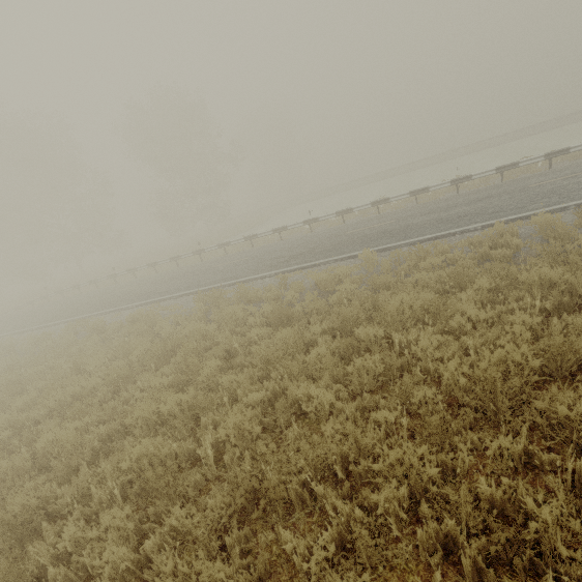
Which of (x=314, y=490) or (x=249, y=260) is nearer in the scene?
(x=314, y=490)

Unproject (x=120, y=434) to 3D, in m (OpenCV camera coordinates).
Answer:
(-3.19, 2.69, 6.10)

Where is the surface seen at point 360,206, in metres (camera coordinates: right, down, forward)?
(3.88, -4.66, 18.62)

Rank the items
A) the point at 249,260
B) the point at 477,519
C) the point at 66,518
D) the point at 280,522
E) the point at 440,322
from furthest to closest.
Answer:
the point at 249,260
the point at 440,322
the point at 66,518
the point at 280,522
the point at 477,519

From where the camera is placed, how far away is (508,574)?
2.63m

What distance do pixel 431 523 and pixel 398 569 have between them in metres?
0.53

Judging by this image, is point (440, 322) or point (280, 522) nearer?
point (280, 522)

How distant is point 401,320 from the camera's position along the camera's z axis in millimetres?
6610

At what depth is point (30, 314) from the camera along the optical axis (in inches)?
916

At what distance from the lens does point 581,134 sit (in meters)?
31.7

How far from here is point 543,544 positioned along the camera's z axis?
247cm

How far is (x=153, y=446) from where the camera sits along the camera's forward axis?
4.74 meters

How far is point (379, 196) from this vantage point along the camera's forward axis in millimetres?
32983

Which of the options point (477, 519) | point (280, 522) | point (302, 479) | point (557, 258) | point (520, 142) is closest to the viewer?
point (477, 519)

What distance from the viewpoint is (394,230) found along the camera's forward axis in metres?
13.4

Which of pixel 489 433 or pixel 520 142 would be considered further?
pixel 520 142

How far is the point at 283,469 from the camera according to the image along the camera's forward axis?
12.5 feet

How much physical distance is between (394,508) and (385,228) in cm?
1231
